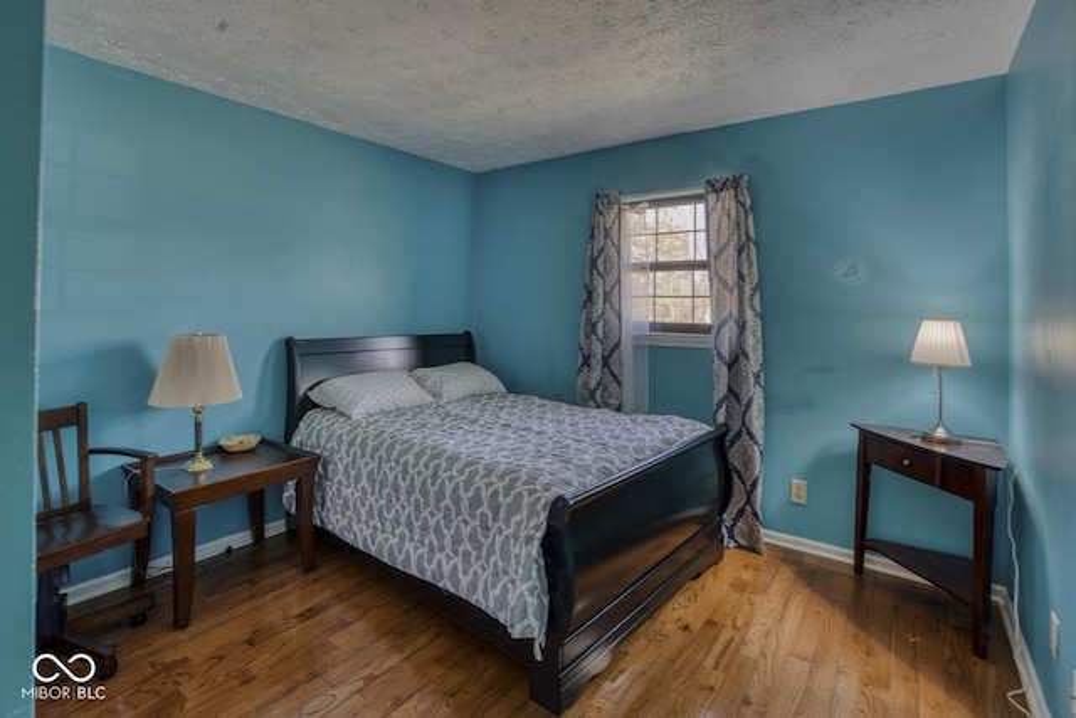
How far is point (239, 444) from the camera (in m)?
2.774
